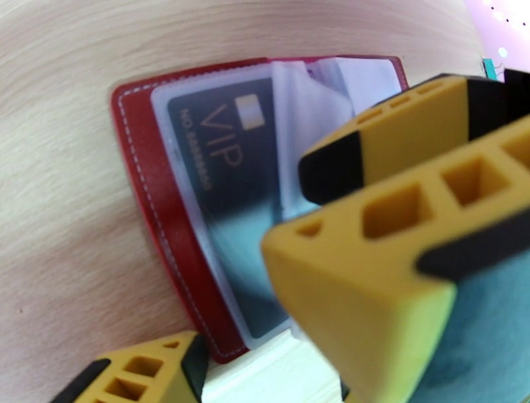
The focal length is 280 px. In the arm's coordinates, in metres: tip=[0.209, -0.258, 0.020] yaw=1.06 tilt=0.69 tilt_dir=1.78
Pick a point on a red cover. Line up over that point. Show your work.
Red cover: at (152, 178)
Where the gripper would land: (253, 328)
Offset right in the image ≈ -0.036 m
Offset up in the image ≈ 0.058 m
Image right, in the arm's axes = (cos(yaw), sin(yaw)) = (cos(1.06), sin(1.06)) = (0.489, 0.872)
Image up, in the arm's axes = (-sin(yaw), cos(yaw)) = (-0.872, 0.489)
Move = offset right × image right + offset up × image up = -0.036 × (0.489, 0.872) + 0.058 × (-0.872, 0.489) = (-0.068, -0.003) m
New position = tip + move = (0.209, -0.258) + (-0.068, -0.003) = (0.141, -0.261) m
Length of the move = √((-0.068)² + (-0.003)²) = 0.068 m
Lined up before the move (within 0.02 m)? 0.068 ≥ 0.02, so no
